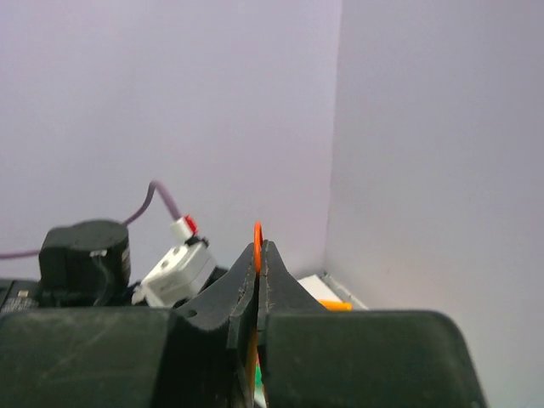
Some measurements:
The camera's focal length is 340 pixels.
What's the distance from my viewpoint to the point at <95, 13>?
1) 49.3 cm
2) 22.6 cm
1

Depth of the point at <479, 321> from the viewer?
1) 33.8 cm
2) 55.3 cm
2

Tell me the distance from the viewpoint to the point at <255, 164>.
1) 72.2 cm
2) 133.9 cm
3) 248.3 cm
1

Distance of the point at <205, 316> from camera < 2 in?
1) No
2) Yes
1

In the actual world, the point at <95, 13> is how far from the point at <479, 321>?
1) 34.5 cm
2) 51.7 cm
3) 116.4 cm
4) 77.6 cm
4

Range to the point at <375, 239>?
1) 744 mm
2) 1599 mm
1

